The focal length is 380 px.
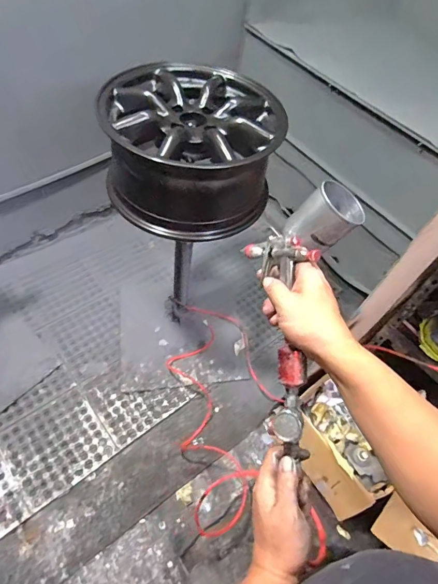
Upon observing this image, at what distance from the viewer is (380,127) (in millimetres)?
1341

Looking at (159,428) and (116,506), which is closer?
(116,506)

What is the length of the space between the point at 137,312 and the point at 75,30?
1224 millimetres

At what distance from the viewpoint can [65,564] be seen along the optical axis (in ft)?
3.753

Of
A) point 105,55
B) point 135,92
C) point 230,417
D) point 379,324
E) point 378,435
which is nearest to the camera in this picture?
point 378,435

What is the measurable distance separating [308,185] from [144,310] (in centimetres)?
93.5

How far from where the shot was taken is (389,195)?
1494 mm

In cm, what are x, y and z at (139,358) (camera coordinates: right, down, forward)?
(-32.3, 26.8, 153.1)

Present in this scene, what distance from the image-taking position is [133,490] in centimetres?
127.3

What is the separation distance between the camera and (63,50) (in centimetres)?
162.6

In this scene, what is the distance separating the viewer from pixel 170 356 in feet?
5.051

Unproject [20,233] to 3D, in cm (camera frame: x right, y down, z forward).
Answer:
(-93.1, -27.6, 178.0)

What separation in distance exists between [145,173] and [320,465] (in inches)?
39.20

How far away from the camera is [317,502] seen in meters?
1.307

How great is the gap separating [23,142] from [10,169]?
13.3 centimetres

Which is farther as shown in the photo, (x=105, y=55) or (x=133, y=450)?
(x=105, y=55)

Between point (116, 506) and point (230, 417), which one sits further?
point (230, 417)

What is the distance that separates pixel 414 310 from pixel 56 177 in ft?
5.398

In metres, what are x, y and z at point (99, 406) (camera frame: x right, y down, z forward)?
(-0.449, 0.427, 1.420)

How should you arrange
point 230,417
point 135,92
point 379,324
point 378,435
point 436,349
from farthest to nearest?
point 230,417, point 379,324, point 436,349, point 135,92, point 378,435

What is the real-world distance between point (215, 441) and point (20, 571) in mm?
689

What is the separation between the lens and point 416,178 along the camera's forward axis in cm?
130.9

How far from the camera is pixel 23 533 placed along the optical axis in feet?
3.831
